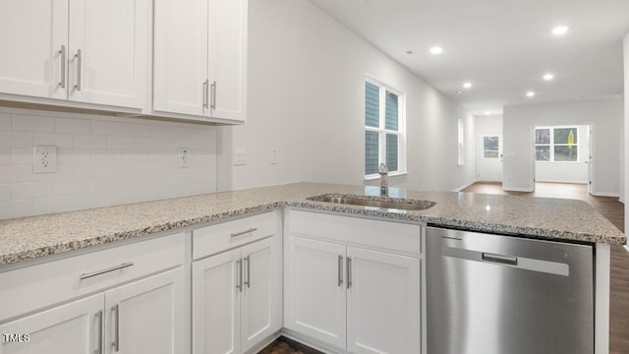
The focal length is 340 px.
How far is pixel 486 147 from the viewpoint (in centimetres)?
1365

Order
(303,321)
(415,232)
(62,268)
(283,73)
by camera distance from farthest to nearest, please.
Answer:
(283,73) → (303,321) → (415,232) → (62,268)

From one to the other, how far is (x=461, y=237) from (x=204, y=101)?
58.1 inches

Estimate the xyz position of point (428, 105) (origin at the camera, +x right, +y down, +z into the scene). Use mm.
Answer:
(2327, -1461, 7043)

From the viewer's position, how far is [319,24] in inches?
138

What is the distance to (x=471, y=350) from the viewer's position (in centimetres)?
150

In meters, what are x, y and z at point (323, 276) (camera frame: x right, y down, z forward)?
(0.05, 0.55, 1.91)

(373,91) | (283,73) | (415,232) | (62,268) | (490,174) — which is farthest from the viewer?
(490,174)

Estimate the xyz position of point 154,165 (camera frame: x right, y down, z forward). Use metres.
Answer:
(-0.92, -0.07, 1.98)

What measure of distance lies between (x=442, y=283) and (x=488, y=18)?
11.2ft

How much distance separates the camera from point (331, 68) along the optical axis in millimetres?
3703

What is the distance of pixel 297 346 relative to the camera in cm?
206

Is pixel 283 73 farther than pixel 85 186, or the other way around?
pixel 283 73

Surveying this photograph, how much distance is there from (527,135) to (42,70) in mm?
11720

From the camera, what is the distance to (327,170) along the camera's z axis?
3.64 meters

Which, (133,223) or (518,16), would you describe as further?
(518,16)

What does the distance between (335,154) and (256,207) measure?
2.08 meters

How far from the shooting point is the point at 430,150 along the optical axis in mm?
7172

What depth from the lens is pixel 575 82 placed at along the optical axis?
7.04 meters

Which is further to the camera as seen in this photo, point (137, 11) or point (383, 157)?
point (383, 157)

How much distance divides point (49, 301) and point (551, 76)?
26.0 feet

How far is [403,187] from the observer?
568cm

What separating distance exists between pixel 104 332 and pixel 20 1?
1200 mm
